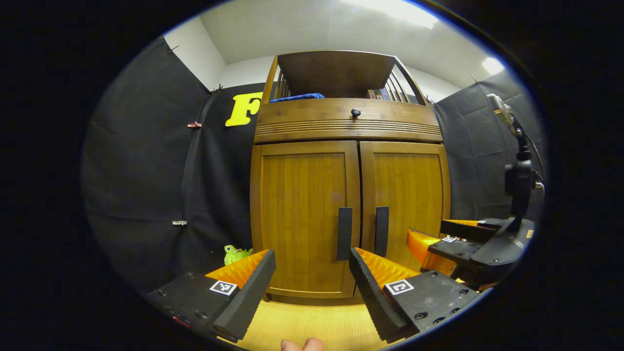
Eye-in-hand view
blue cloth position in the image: 297,97
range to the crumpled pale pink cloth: Crumpled pale pink cloth not visible
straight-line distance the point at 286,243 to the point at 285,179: 19.3 centimetres
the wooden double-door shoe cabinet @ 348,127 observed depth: 39.2 centimetres
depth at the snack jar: No snack jar visible
